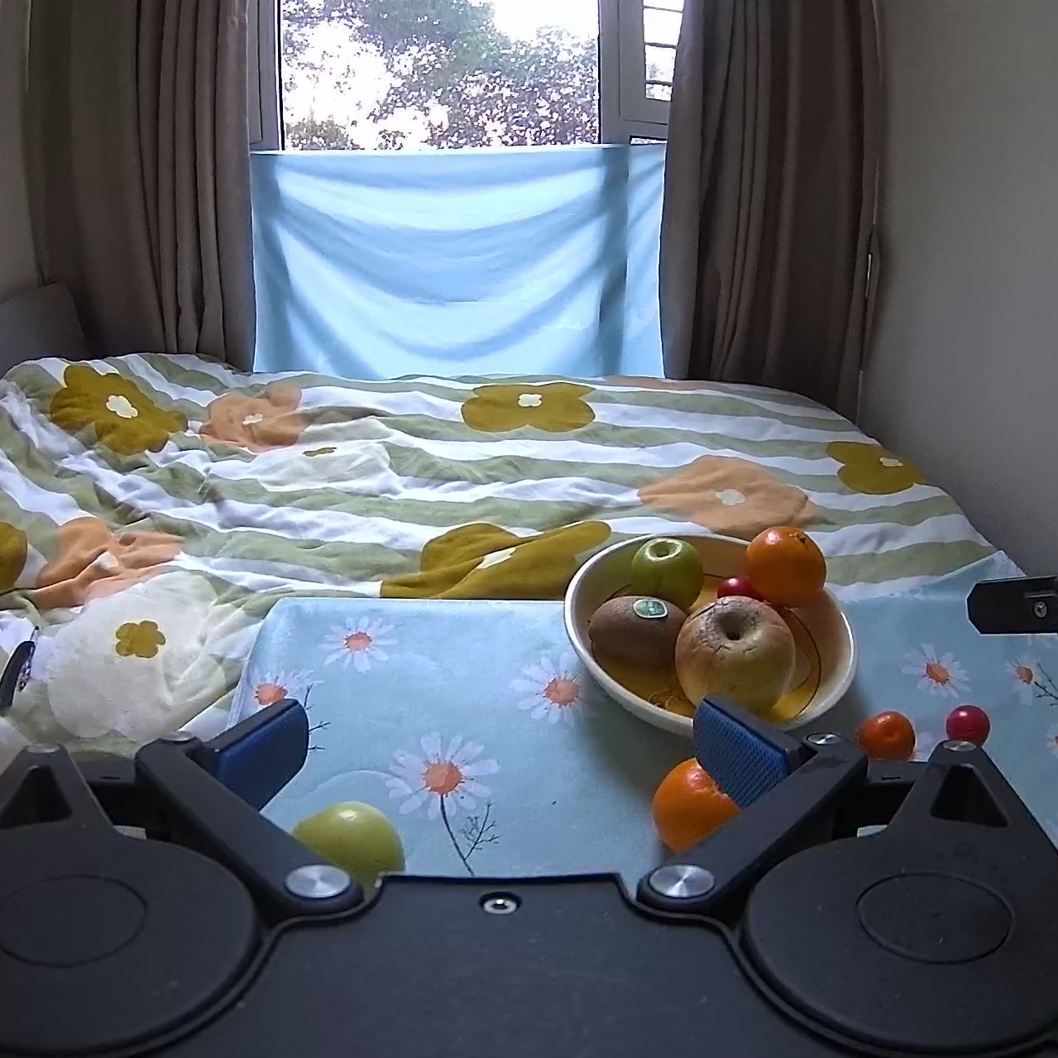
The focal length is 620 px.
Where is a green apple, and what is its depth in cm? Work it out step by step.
Location: (667, 567)
Edge pixels: (632, 559), (703, 582)
Size in the image = sqrt((703 - 632)^2 + (582 - 559)^2) = 75 px
Physical size: about 5.2 cm
Distance from the camera = focal length * physical size / size in the image = 620 * 5.2 / 75 = 43.0 cm
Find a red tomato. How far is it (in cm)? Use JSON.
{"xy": [966, 724], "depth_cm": 30.5}
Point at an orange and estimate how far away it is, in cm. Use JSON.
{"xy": [782, 560], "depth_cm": 38.0}
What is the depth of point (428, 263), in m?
1.49
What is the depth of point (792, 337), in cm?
141.7
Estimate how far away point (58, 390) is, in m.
0.97
